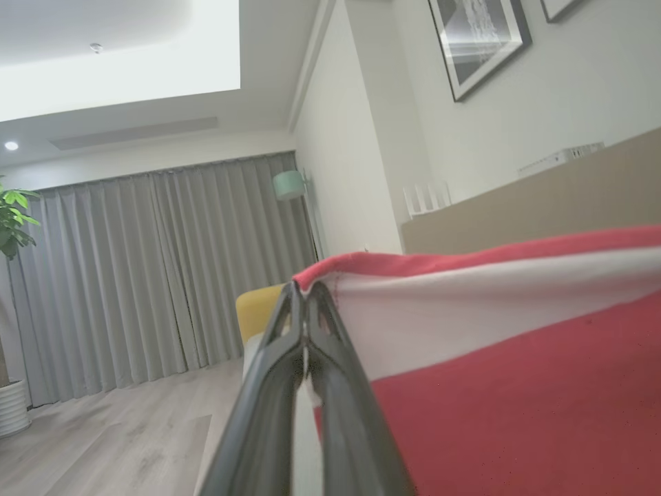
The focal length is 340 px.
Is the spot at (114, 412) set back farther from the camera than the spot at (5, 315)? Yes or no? No
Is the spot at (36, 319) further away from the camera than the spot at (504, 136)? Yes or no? Yes
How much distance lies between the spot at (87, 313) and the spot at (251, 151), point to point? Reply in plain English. The distance is about 7.7 ft.
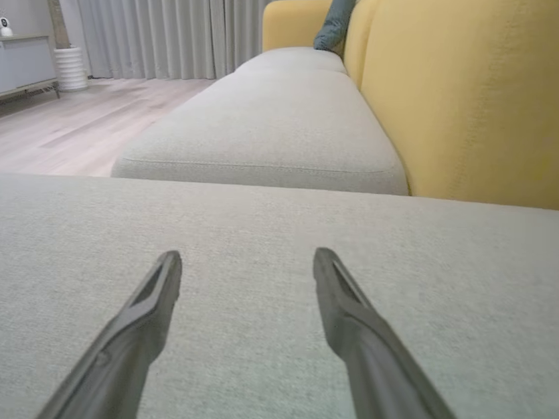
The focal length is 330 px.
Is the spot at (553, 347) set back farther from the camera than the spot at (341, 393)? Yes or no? Yes
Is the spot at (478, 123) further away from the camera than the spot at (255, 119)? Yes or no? No
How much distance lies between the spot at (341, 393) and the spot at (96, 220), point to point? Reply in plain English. The distance is about 0.9 ft.
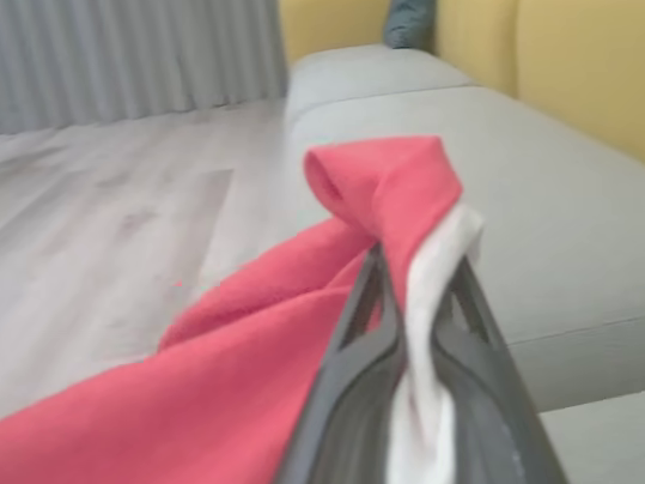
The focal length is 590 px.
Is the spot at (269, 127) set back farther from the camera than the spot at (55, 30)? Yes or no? No
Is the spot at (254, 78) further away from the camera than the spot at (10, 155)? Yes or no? Yes
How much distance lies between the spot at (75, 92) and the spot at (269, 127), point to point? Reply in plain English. The distance is about 4.5 ft.
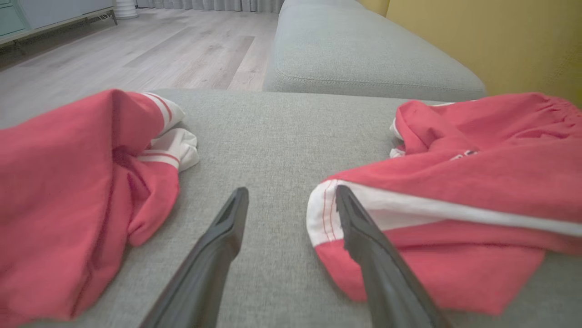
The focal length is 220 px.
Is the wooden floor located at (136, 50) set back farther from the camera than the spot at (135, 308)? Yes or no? Yes
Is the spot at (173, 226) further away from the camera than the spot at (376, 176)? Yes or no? Yes
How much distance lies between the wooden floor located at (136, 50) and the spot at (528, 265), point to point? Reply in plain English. The distance is about 7.2 ft.
